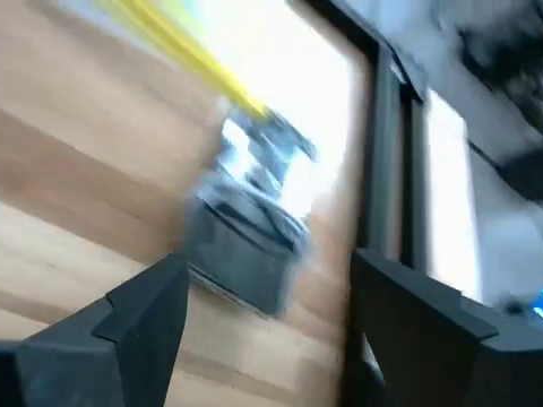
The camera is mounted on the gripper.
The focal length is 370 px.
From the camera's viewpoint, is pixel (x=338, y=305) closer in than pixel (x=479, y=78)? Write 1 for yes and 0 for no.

1

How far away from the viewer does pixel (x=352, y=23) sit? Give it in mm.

408mm

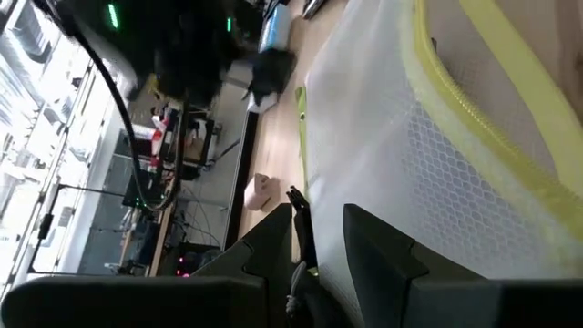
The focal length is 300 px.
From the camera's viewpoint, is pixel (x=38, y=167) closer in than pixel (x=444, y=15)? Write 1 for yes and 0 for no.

0

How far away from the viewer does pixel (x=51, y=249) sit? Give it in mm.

3465mm

